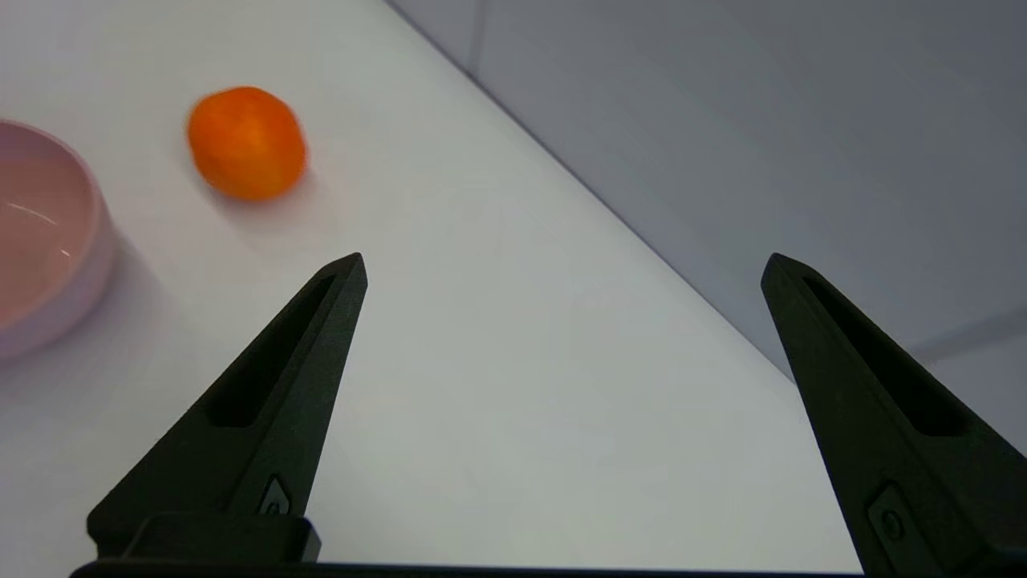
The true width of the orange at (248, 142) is 8 cm.
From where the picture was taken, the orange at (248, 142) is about 35 cm away.
